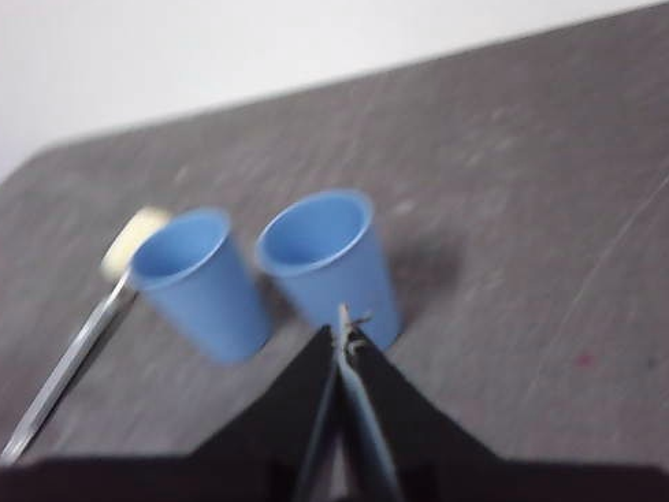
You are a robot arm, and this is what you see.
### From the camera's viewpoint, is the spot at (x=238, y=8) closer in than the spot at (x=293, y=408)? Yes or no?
No

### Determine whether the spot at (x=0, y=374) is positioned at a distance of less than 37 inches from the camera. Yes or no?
Yes

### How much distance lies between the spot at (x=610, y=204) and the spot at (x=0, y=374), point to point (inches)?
Roughly 22.8 inches

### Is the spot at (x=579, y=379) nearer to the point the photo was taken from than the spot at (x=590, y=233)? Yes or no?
Yes

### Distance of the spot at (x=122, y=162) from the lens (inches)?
Roughly 36.3 inches

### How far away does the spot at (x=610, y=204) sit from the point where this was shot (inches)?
Roughly 18.9 inches

